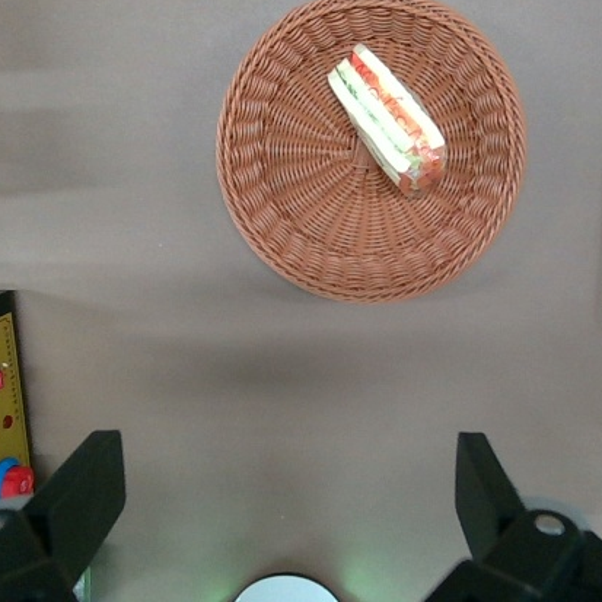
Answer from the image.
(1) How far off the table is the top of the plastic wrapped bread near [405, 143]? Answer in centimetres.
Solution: 13.4
